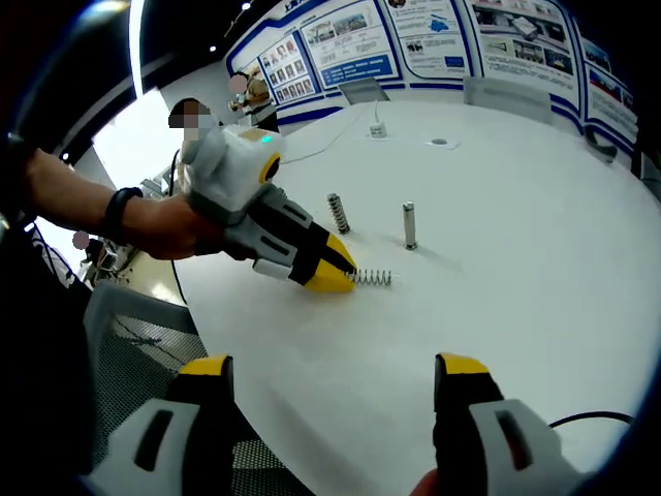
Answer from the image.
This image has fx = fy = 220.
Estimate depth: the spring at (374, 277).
22.8 cm
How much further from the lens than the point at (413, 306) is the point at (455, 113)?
38.7 cm
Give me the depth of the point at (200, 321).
25.9 cm
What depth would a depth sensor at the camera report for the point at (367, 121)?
67.7 cm
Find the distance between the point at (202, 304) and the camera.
28.2 cm
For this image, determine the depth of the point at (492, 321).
15.4 cm
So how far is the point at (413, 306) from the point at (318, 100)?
321.0 cm
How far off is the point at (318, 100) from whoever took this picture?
248.8 cm
